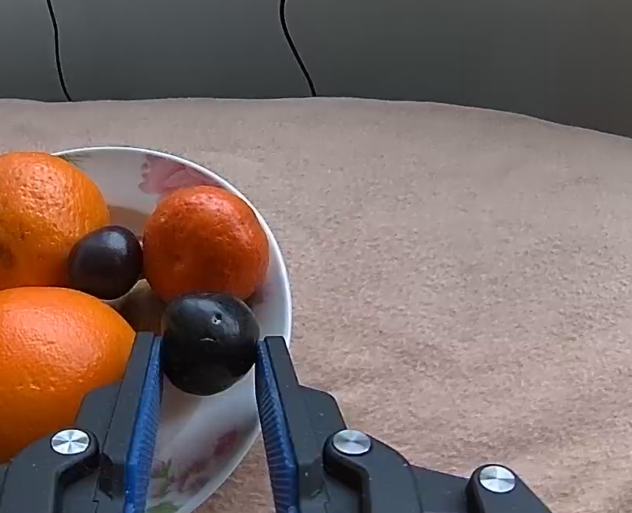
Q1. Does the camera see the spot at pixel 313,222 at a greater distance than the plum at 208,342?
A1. yes

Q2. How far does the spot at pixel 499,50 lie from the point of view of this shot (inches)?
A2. The spot at pixel 499,50 sits about 15.1 in away.

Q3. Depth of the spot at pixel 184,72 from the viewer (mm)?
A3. That's 414 mm.

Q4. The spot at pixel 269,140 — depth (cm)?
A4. Maybe 25.9 cm.

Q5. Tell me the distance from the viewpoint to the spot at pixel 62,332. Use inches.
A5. Somewhere near 4.3 in.

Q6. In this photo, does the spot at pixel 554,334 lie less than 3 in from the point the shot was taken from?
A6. no

